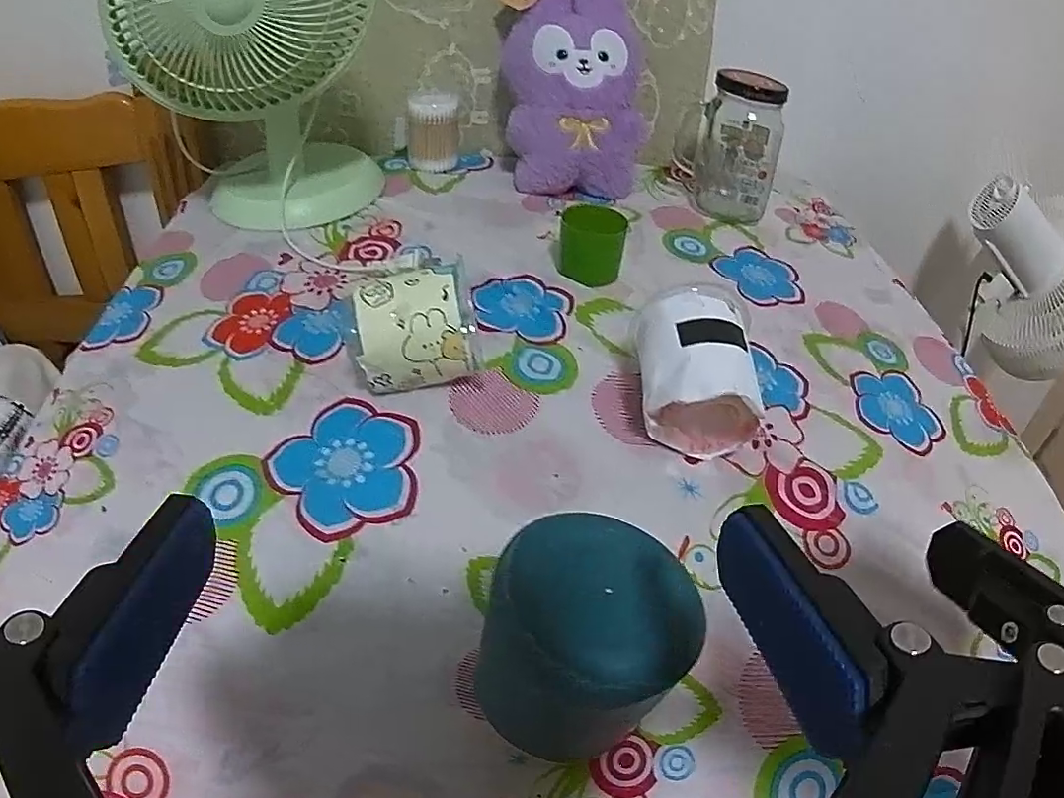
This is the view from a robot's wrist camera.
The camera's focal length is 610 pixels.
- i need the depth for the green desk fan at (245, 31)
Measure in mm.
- 377 millimeters from the camera.
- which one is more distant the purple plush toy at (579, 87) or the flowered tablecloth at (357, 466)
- That would be the purple plush toy.
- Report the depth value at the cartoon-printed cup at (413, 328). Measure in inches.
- Close to 12.9 inches.
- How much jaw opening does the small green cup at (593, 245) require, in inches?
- Maybe 2.0 inches.
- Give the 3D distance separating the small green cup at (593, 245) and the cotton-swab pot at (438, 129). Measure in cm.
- Just about 24.6 centimeters.
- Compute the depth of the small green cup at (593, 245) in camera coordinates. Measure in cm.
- Looks like 43.7 centimeters.
